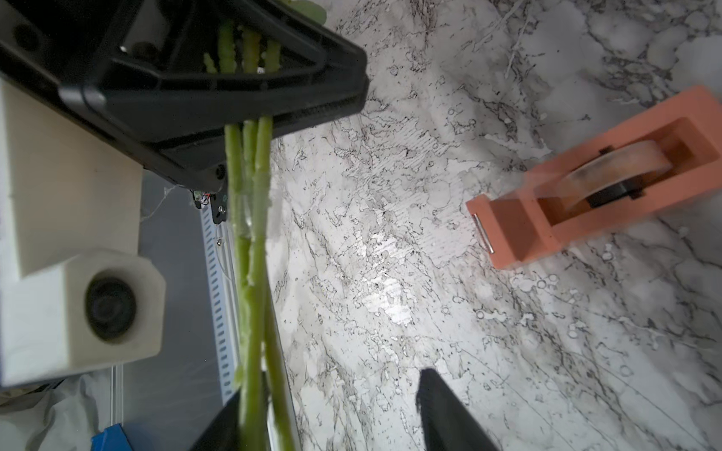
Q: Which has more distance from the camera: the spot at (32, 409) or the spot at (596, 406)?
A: The spot at (32, 409)
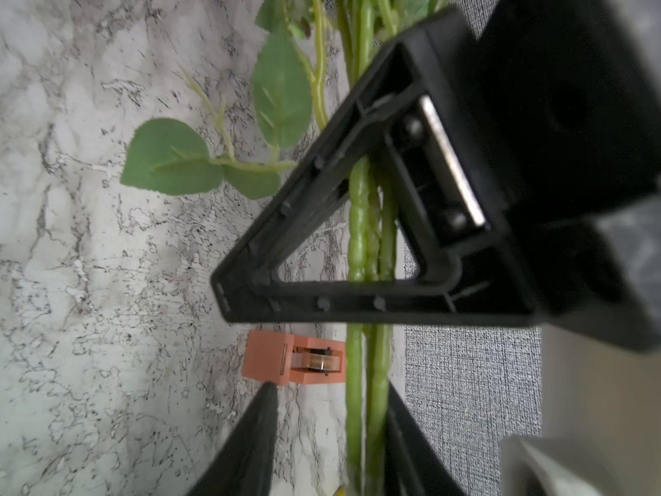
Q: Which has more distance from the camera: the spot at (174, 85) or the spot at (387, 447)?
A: The spot at (174, 85)
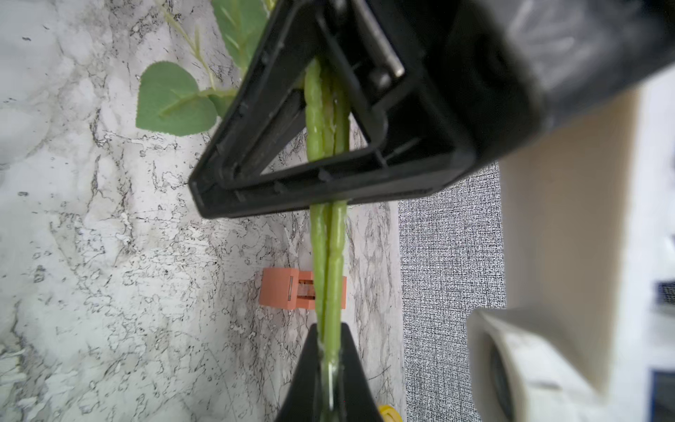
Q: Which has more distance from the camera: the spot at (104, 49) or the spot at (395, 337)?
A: The spot at (395, 337)
